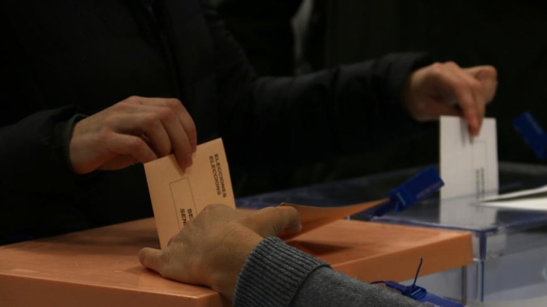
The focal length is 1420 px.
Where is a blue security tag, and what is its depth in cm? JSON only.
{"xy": [423, 294], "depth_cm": 169.5}
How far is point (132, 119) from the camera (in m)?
1.78
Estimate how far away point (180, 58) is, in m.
2.24
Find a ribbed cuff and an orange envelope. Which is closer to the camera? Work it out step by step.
Ribbed cuff: at (270, 284), depth: about 158.4 cm
Orange envelope: at (187, 188), depth: about 177.6 cm
Depths: 158.4 < 177.6
Closer to the camera: ribbed cuff
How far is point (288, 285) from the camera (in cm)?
158.2
